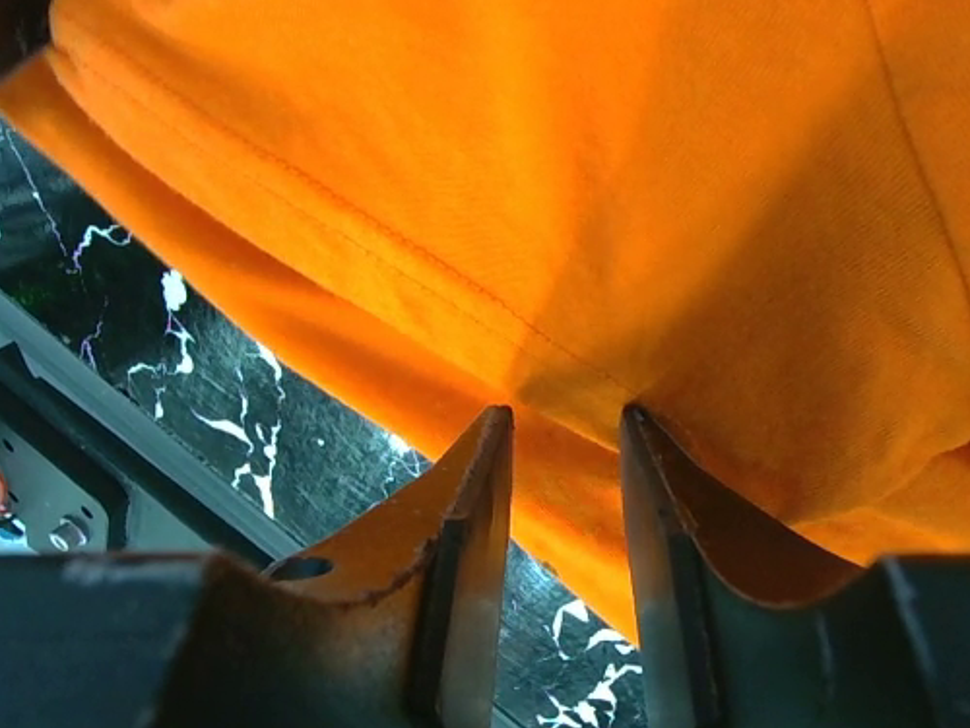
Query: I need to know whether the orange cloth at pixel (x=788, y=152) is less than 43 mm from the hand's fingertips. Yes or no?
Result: No.
